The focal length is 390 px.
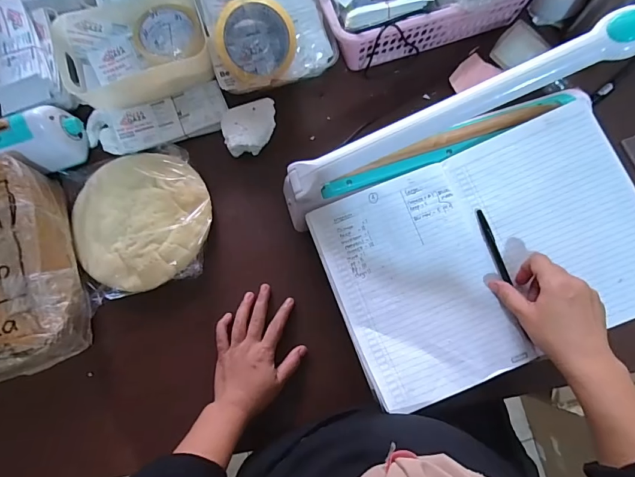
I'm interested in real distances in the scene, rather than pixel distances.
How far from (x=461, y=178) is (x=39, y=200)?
0.53 meters

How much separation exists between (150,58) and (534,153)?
1.759ft

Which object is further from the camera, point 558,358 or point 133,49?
point 133,49

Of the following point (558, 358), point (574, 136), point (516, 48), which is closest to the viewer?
point (558, 358)

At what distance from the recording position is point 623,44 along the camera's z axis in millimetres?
345

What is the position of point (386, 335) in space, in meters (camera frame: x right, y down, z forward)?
(0.076, 0.107, 0.425)

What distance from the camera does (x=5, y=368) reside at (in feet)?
1.51

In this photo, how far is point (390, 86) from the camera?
1.894 feet

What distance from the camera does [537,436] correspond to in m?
1.10

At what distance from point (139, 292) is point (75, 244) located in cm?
11.4

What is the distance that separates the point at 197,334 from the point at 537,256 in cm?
42.8

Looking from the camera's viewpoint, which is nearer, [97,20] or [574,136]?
[574,136]

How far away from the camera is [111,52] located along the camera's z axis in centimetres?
60.8

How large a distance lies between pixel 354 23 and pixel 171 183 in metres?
0.33

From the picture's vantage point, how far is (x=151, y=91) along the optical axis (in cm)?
56.3

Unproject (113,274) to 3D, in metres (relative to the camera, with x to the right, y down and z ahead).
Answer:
(-0.273, 0.049, 0.543)

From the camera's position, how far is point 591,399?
326 millimetres

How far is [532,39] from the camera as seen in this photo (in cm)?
54.1

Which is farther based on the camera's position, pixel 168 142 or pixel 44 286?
pixel 168 142

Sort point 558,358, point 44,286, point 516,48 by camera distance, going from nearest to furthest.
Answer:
point 558,358 → point 44,286 → point 516,48

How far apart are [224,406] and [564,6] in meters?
0.71

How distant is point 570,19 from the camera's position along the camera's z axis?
1.835ft

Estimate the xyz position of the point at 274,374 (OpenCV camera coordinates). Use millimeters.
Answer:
(-52, 166, 485)
